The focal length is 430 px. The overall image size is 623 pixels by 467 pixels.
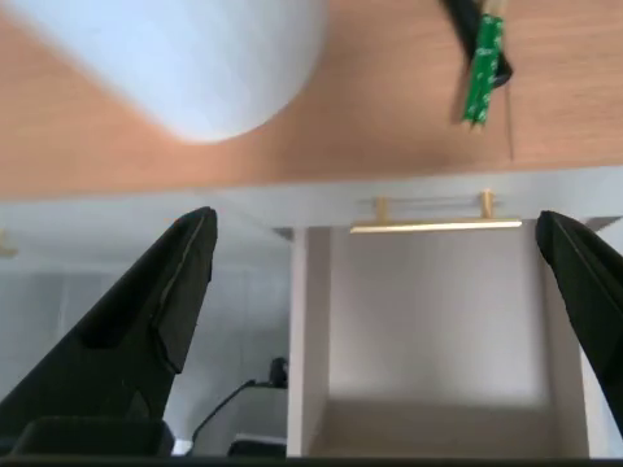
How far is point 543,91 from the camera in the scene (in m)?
0.243

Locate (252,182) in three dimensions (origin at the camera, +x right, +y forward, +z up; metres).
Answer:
(-0.038, 0.282, 0.033)

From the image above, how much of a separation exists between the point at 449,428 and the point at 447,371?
0.256 feet

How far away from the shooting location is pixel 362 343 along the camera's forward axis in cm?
62.2

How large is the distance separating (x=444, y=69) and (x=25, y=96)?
323mm

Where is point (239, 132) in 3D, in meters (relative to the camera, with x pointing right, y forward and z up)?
(-0.048, 0.289, 0.067)

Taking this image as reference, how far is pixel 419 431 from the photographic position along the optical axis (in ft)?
1.925

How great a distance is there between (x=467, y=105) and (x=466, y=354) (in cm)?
44.2

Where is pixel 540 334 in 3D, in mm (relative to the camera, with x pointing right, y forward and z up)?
(317, 559, -140)

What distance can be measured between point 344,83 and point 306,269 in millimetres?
272

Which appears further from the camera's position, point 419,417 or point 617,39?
point 419,417

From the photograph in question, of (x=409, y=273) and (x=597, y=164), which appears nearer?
(x=597, y=164)

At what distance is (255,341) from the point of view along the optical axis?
102.7cm

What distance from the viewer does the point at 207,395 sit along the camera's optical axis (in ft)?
3.464

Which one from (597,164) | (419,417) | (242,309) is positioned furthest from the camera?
(242,309)

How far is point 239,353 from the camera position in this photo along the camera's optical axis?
103.6cm

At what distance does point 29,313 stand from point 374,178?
3.648 ft

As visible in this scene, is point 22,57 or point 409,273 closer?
point 22,57

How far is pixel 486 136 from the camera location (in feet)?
0.804

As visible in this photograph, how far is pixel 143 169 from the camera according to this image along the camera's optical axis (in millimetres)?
304

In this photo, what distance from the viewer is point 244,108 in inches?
10.44

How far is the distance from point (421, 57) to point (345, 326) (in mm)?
443

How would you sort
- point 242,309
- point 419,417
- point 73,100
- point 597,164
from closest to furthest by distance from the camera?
point 597,164
point 73,100
point 419,417
point 242,309
